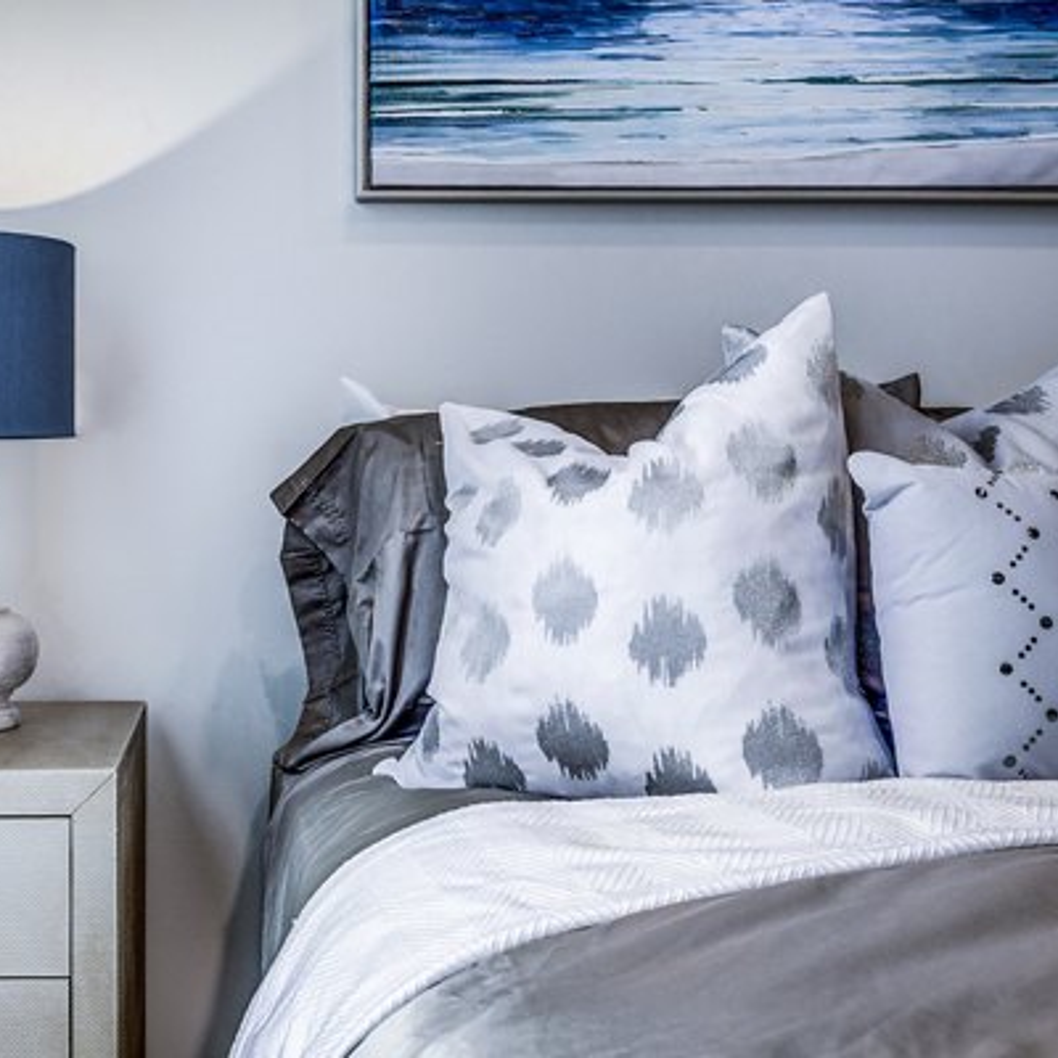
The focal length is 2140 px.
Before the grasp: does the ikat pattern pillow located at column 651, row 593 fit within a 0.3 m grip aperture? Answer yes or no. no
